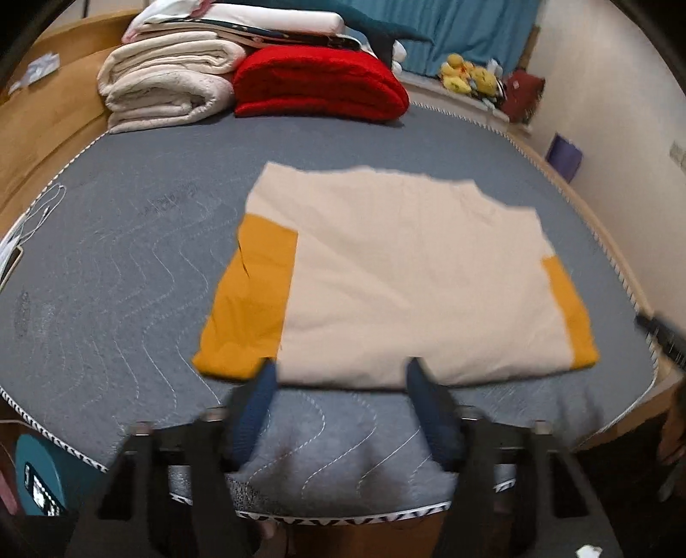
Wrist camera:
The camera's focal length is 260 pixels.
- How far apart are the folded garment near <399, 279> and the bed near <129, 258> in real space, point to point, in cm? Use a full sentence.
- The actual distance between the folded garment near <399, 279> and the bed near <129, 258> is close to 39.4cm.
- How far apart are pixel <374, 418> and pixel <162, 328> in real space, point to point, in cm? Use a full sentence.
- The actual distance between pixel <374, 418> and pixel <162, 328> is close to 25.3cm.
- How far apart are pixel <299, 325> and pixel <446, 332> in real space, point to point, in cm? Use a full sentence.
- The actual distance between pixel <299, 325> and pixel <446, 332> is close to 16.5cm.
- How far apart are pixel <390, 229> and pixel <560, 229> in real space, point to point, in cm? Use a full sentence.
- The actual distance between pixel <390, 229> and pixel <560, 229> is close to 67.6cm.
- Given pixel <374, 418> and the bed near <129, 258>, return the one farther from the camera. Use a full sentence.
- Between pixel <374, 418> and the bed near <129, 258>, the greater distance from the camera belongs to the bed near <129, 258>.
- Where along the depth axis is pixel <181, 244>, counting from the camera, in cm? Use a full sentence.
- The estimated depth of pixel <181, 244> from the camera is 32.9cm.
